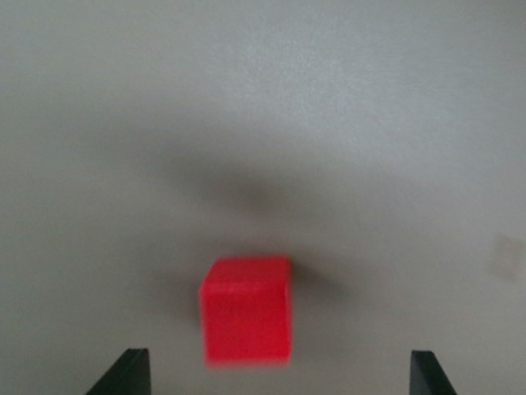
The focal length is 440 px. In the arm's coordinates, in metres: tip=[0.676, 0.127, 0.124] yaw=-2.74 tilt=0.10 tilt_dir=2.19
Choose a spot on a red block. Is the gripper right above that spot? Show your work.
Red block: at (245, 290)
Spot straight below the gripper: (288, 267)
Offset right in the picture ≈ -0.023 m
Offset up in the picture ≈ -0.005 m
Picture right, in the arm's axes = (cos(yaw), sin(yaw)) = (cos(-2.74), sin(-2.74)) = (-0.920, -0.391)
Picture up, in the arm's axes = (-sin(yaw), cos(yaw)) = (0.391, -0.920)
Move = offset right × picture right + offset up × picture up = -0.023 × (-0.920, -0.391) + (-0.005) × (0.391, -0.920) = (0.019, 0.014) m
New position = tip + move = (0.676, 0.127) + (0.019, 0.014) = (0.695, 0.141) m
Length of the move = √(0.019² + 0.014²) = 0.024 m
Lined up (within 0.02 m)? 0.024 ≥ 0.02, so no
